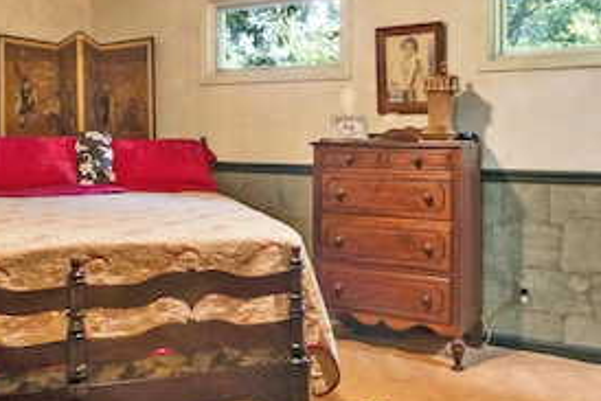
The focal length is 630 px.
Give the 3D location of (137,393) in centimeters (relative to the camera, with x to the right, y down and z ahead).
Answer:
(-57, 66, 227)

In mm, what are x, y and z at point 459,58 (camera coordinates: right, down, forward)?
(953, -871, 3726)

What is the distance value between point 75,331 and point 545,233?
2.59m

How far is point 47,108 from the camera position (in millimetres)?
4818

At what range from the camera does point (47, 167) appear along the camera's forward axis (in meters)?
4.08

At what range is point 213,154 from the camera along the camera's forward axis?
4595 millimetres

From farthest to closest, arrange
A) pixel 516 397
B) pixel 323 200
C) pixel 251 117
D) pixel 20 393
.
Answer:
pixel 251 117 → pixel 323 200 → pixel 516 397 → pixel 20 393

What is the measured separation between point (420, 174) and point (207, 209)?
113cm

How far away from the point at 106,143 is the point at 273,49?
4.41 ft

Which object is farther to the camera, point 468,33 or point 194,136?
point 194,136

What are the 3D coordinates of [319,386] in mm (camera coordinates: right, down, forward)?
(78, 801, 2892)

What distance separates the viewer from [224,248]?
2513 millimetres

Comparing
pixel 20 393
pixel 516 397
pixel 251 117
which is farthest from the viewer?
pixel 251 117

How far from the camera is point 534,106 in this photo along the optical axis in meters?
3.57

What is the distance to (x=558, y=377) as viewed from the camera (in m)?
3.31

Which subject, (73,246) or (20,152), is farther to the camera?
(20,152)

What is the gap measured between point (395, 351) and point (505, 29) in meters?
1.97

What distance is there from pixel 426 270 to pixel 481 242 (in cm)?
56

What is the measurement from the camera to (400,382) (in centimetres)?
324

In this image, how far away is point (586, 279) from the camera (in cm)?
353

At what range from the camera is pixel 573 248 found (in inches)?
140

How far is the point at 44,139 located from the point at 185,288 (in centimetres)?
240

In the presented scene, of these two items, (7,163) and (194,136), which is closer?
(7,163)
